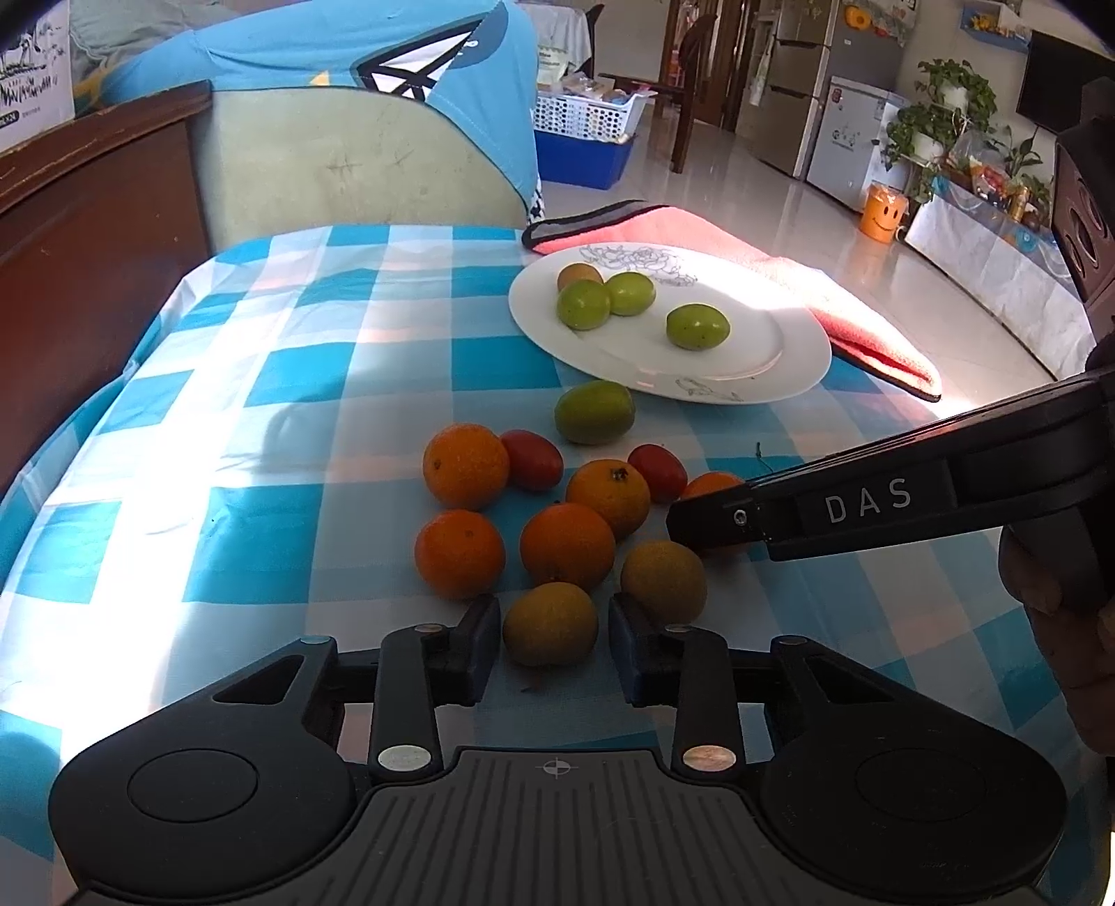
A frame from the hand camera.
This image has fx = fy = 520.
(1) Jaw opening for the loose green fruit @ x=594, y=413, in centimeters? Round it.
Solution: roughly 4 cm
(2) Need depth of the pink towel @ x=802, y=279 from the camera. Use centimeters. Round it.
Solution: roughly 34 cm
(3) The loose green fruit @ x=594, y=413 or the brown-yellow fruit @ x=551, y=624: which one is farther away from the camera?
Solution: the loose green fruit
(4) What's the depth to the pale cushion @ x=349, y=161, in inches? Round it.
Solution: roughly 15 in
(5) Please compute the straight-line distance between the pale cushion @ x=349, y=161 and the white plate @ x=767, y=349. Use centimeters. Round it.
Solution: roughly 38 cm
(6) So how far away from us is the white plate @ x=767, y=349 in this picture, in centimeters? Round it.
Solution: roughly 30 cm
